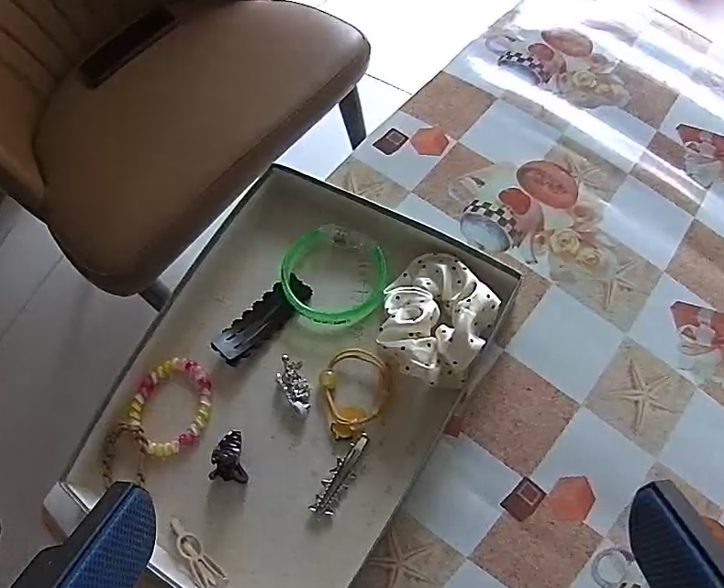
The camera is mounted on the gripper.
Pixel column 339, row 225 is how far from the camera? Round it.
17 in.
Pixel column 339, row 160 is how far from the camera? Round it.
45 in.
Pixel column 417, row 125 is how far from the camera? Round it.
19 in.
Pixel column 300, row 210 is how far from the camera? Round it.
17 in.
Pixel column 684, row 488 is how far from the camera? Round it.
13 in.
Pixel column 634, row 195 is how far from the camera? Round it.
16 in.
